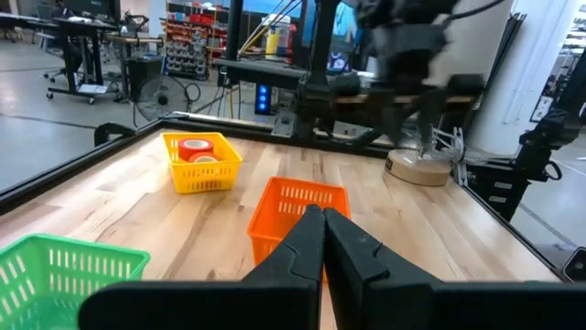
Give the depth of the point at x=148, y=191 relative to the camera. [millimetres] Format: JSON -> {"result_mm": 477}
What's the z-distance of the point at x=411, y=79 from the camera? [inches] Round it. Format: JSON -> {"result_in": 14}
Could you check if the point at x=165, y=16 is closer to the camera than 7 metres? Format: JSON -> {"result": true}
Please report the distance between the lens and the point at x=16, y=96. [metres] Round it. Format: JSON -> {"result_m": 2.82}
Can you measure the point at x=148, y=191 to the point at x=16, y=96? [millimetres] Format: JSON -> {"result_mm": 3469}
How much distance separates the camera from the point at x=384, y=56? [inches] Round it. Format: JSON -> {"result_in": 15}
